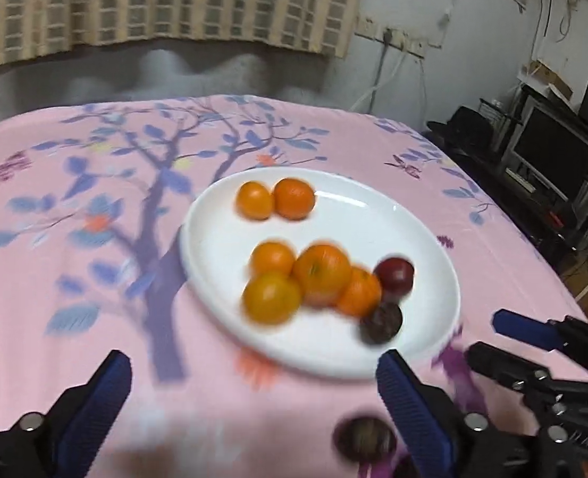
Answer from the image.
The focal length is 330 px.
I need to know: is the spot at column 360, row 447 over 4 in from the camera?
Yes

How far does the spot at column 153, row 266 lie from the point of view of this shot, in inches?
9.8

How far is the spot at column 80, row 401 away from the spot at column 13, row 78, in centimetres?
107.4

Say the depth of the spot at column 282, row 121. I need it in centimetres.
55.6

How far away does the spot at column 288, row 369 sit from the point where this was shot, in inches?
8.4

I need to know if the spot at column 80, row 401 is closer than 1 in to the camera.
No

